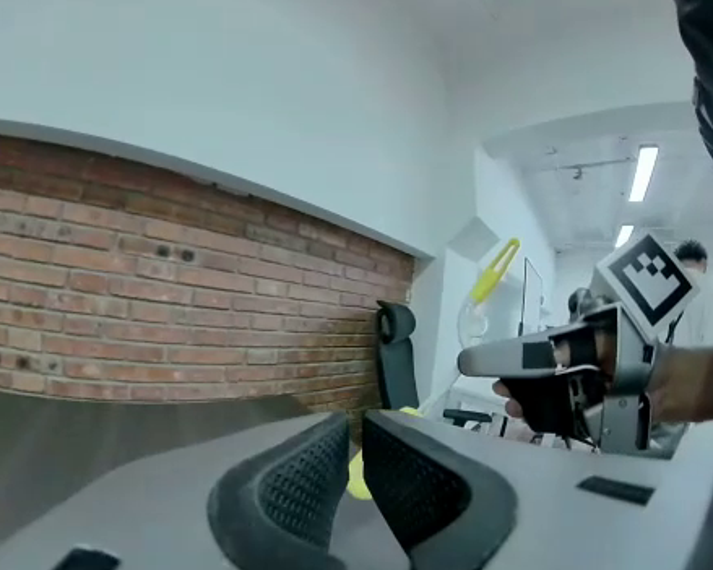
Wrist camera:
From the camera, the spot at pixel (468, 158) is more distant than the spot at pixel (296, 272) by 273mm.
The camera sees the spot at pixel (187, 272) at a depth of 623mm.
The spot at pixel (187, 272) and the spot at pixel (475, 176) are 1274mm apart.
